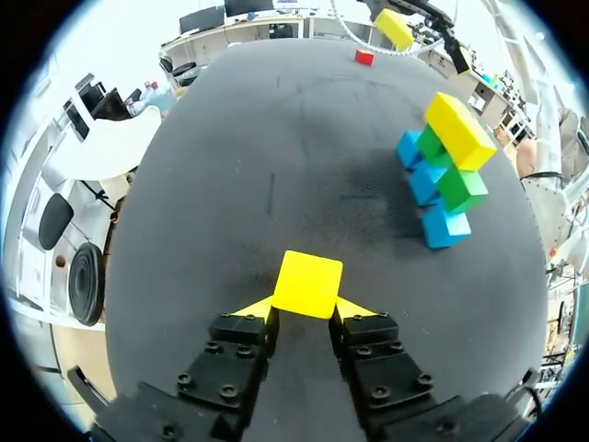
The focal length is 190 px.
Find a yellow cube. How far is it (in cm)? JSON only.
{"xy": [307, 285], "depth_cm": 9.7}
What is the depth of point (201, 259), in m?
0.139
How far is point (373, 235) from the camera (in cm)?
15.1
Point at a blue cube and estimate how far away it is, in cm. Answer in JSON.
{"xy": [408, 151], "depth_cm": 16.9}
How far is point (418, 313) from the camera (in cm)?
12.6
